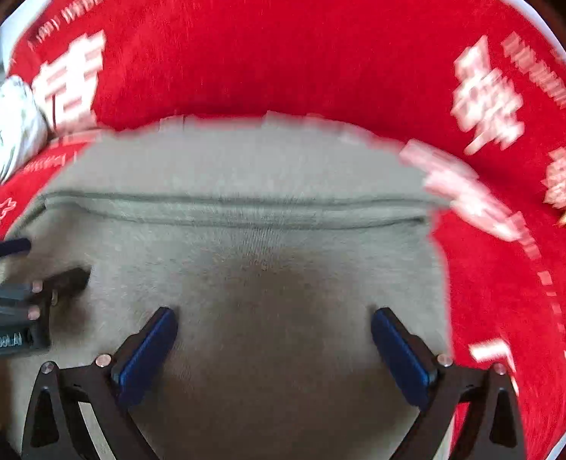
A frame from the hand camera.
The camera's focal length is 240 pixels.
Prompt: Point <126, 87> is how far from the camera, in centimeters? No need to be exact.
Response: Approximately 30 cm.

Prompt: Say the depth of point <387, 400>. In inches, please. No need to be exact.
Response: Approximately 3 in.

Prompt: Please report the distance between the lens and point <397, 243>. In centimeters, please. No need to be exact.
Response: Close to 15 cm.

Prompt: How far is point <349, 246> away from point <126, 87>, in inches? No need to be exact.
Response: About 18 in.

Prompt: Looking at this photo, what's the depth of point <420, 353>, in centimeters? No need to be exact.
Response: 7 cm from the camera.

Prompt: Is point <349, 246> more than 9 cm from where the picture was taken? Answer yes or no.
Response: Yes

